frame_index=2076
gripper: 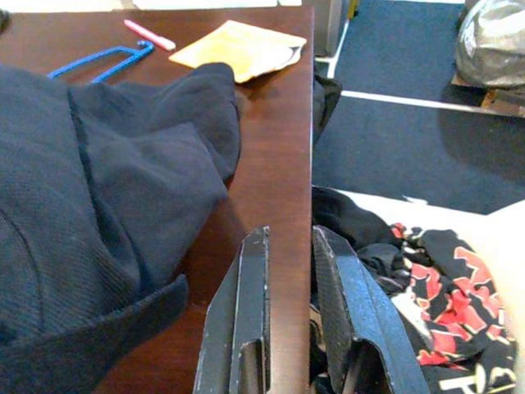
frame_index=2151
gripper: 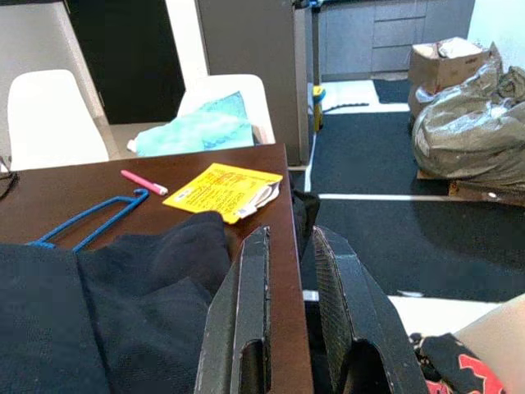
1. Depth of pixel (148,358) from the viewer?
about 20.0 centimeters
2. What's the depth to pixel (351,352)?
about 6.8 centimeters
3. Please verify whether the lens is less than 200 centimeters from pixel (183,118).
yes
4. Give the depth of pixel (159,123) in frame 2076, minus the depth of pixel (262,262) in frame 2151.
18.5 centimeters
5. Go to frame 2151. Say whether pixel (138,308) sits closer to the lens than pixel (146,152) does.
yes
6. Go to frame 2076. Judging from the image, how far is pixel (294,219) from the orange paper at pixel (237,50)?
about 26.3 centimeters
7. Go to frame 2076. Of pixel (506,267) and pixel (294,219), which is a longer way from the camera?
pixel (506,267)
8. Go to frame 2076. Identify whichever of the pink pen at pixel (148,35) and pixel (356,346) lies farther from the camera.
the pink pen at pixel (148,35)
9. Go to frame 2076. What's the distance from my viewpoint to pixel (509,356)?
about 32.9 centimeters
